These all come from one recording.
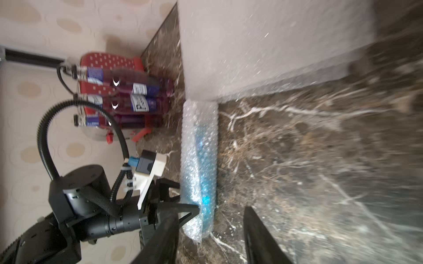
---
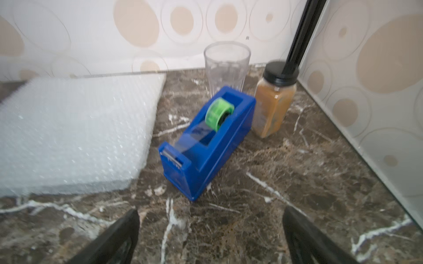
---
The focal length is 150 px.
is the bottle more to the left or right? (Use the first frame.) left
